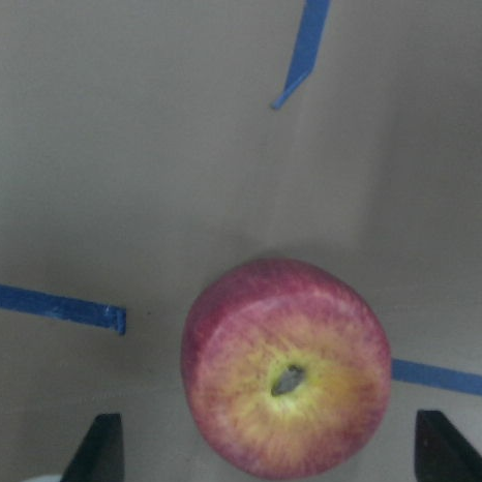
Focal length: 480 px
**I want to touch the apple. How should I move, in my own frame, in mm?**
right by 5 mm, then up by 26 mm, then back by 10 mm

